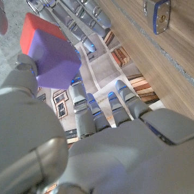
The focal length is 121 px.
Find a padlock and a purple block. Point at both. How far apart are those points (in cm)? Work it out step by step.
Padlock: pixel (159, 14), depth ≈ 21.4 cm
Purple block: pixel (56, 56), depth ≈ 11.4 cm
Offset in the image plane ≈ 17.6 cm
Depth offset = 21.4 − 11.4 = 10.0 cm
Total distance = √(offset in the image plane² + depth offset²) = √(17.6² + 10.0²) = 20.2 cm
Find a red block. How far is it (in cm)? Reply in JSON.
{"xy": [34, 30], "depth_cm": 12.2}
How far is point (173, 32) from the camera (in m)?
0.23
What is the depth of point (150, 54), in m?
0.39
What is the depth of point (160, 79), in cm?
41.0
